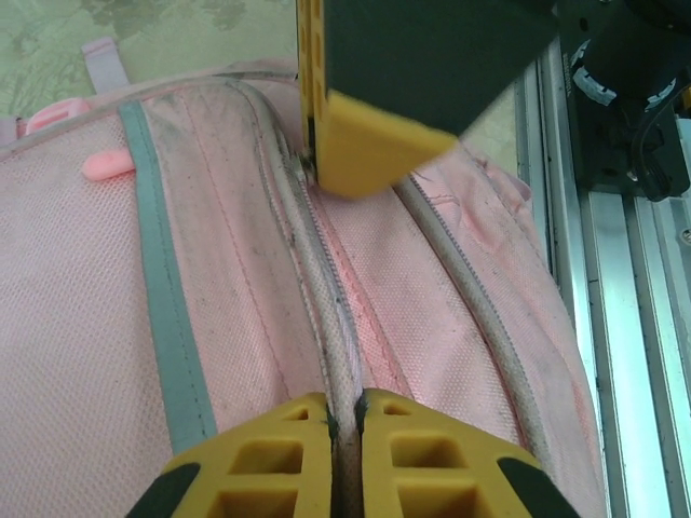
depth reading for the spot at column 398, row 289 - 4.8 inches.
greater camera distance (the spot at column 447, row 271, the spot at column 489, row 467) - The spot at column 447, row 271.
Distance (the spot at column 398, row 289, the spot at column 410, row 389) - 1.1 inches.
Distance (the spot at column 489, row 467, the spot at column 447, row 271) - 2.8 inches.
